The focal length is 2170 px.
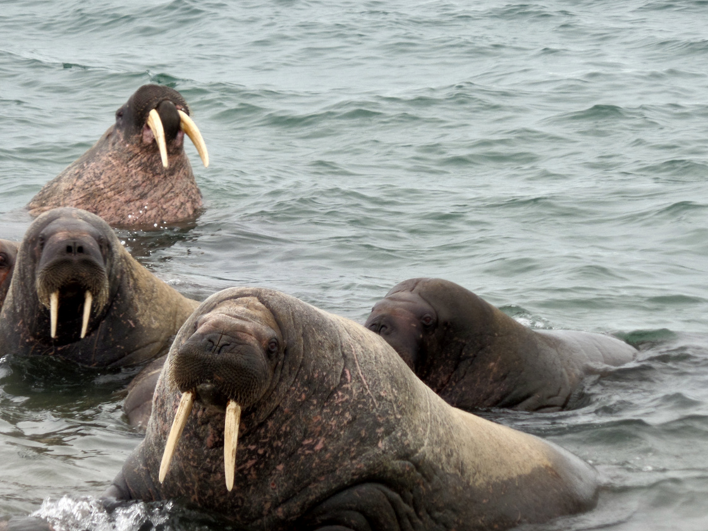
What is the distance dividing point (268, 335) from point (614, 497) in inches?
120

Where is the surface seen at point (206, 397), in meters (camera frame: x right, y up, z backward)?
(-0.56, -0.50, -8.18)

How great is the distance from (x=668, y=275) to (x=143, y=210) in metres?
5.73

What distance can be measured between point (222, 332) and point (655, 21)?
4214 cm

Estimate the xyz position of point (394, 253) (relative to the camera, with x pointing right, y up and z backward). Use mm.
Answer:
(414, 120, -22390)

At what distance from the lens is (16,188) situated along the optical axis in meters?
28.1

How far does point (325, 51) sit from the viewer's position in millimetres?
47435

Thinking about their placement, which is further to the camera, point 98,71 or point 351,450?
point 98,71

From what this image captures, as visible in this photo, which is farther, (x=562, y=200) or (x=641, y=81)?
(x=641, y=81)

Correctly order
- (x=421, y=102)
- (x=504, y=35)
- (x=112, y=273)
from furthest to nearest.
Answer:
(x=504, y=35) > (x=421, y=102) > (x=112, y=273)

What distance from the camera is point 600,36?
47.7 meters

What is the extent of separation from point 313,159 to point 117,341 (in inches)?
689

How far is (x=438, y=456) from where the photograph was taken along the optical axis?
9.35 metres

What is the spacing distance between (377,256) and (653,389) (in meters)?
8.08

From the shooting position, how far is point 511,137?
109ft

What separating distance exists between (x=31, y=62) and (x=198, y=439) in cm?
3814

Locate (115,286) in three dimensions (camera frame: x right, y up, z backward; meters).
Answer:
(-1.54, -0.14, -14.01)

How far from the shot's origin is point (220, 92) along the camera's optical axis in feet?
132

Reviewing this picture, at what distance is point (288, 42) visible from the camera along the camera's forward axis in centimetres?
4936

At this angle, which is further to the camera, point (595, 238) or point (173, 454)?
point (595, 238)

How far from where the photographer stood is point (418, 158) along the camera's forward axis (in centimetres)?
3158

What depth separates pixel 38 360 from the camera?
45.6 feet

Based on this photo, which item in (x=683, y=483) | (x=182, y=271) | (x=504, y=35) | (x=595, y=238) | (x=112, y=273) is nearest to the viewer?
(x=683, y=483)
